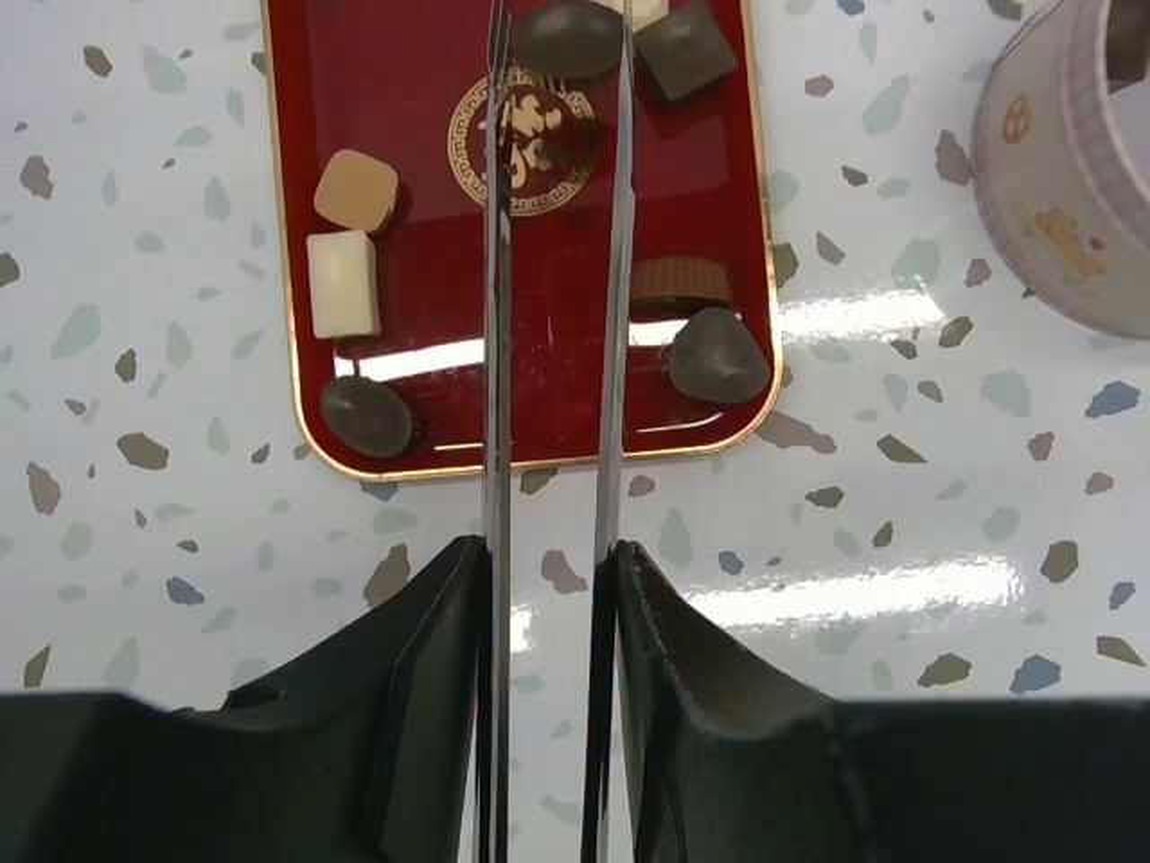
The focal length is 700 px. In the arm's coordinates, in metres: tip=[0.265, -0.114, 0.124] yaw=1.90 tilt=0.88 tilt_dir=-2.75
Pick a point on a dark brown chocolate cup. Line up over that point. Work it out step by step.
Dark brown chocolate cup: at (369, 418)
Spot straight below the gripper: (579, 514)
Offset right in the picture ≈ -0.071 m
Offset up in the picture ≈ 0.034 m
Picture right, in the arm's axes = (cos(yaw), sin(yaw)) = (cos(1.90), sin(1.90)) = (-0.323, 0.946)
Picture up, in the arm's axes = (-sin(yaw), cos(yaw)) = (-0.946, -0.323)
Move = offset right × picture right + offset up × picture up = -0.071 × (-0.323, 0.946) + 0.034 × (-0.946, -0.323) = (-0.009, -0.078) m
Goal = tip + move = (0.265, -0.114) + (-0.009, -0.078) = (0.256, -0.192) m
Distance to move = √((-0.009)² + (-0.078)²) = 0.079 m
Lined up before moving (within 0.02 m)? 0.079 ≥ 0.02, so no
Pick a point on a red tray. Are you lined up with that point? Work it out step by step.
Red tray: at (378, 80)
Spot straight below the gripper: (579, 514)
Offset right in the picture ≈ -0.076 m
Offset up in the picture ≈ 0.160 m
Picture right, in the arm's axes = (cos(yaw), sin(yaw)) = (cos(1.90), sin(1.90)) = (-0.323, 0.946)
Picture up, in the arm's axes = (-sin(yaw), cos(yaw)) = (-0.946, -0.323)
Move = offset right × picture right + offset up × picture up = -0.076 × (-0.323, 0.946) + 0.160 × (-0.946, -0.323) = (-0.127, -0.124) m
Goal = tip + move = (0.265, -0.114) + (-0.127, -0.124) = (0.138, -0.238) m
Distance to move = √((-0.127)² + (-0.124)²) = 0.177 m
Lined up (within 0.02 m)? 0.177 ≥ 0.02, so no
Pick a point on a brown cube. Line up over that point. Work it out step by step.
Brown cube: at (356, 189)
Spot straight below the gripper: (579, 514)
Offset right in the picture ≈ -0.079 m
Offset up in the picture ≈ 0.115 m
Picture right, in the arm's axes = (cos(yaw), sin(yaw)) = (cos(1.90), sin(1.90)) = (-0.323, 0.946)
Picture up, in the arm's axes = (-sin(yaw), cos(yaw)) = (-0.946, -0.323)
Move = offset right × picture right + offset up × picture up = -0.079 × (-0.323, 0.946) + 0.115 × (-0.946, -0.323) = (-0.083, -0.112) m
Goal = tip + move = (0.265, -0.114) + (-0.083, -0.112) = (0.182, -0.226) m
Distance to move = √((-0.083)² + (-0.112)²) = 0.139 m
Lined up before moving (within 0.02 m)? 0.139 ≥ 0.02, so no
